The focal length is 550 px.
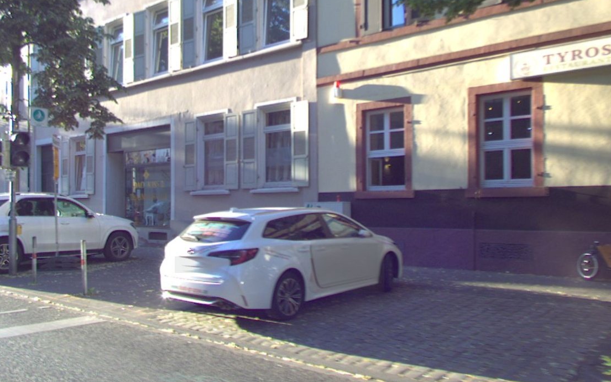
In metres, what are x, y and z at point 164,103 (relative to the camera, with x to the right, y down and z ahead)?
(-4.72, -2.82, 18.07)

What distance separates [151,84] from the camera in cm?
1846

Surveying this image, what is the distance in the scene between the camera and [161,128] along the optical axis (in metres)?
18.3

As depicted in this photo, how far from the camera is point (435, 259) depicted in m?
12.4

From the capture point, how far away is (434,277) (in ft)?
35.7

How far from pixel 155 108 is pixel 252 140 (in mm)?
4716

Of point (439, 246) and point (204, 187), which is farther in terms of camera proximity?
point (204, 187)

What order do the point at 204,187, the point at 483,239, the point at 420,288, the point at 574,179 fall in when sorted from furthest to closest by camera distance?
the point at 204,187 → the point at 483,239 → the point at 574,179 → the point at 420,288

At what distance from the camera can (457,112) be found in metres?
12.2

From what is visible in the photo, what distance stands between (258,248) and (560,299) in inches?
183

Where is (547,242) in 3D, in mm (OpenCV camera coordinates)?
(4619, 953, 11053)

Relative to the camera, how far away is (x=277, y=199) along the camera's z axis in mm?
15149

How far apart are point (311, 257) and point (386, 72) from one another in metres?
6.86

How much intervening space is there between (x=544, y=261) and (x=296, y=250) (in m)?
6.03

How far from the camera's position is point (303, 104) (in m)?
14.6

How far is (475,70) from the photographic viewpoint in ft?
39.3

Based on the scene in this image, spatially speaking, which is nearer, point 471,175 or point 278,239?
point 278,239

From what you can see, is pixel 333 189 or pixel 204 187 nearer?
pixel 333 189

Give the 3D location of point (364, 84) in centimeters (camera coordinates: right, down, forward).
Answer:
(140, -250, 1352)

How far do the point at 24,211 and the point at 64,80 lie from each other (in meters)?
3.83

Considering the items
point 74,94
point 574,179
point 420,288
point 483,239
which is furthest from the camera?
point 74,94

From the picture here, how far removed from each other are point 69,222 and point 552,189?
10.7m

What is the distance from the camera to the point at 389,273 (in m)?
9.15
